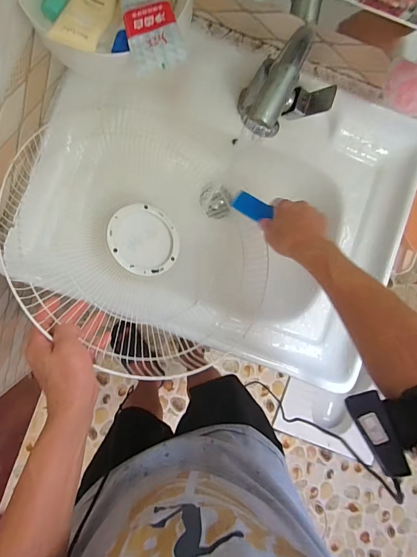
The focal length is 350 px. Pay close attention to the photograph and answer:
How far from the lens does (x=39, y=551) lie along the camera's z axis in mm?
348

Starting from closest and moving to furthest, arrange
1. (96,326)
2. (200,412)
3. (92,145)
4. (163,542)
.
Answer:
(163,542) → (96,326) → (92,145) → (200,412)

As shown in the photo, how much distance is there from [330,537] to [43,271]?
1.488 metres

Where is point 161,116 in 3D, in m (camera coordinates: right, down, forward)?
(-0.085, -0.291, 0.590)

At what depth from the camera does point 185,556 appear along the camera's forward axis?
11.78 inches

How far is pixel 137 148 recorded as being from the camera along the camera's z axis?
23.65 inches

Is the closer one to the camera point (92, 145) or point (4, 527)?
point (4, 527)

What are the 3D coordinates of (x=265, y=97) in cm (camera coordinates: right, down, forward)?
(5.5, -18.1, 33.4)

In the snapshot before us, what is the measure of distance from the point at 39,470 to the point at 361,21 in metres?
0.698

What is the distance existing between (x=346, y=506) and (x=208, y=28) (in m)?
1.633

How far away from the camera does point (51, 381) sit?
38.4 cm

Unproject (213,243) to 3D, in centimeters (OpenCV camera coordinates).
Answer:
(0.7, -7.3, 67.1)

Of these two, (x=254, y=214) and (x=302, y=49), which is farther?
(x=254, y=214)

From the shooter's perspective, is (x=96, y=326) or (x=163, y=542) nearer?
(x=163, y=542)

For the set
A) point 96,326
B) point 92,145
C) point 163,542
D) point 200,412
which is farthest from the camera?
point 200,412

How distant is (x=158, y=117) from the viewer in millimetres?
589

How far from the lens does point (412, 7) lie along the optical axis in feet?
0.883

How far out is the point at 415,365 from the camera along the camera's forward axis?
0.351 m

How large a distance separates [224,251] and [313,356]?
23.4 centimetres

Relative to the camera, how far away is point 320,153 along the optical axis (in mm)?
619

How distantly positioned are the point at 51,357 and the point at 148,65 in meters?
0.331

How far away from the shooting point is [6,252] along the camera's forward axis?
0.514 m

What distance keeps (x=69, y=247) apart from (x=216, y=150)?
324 mm
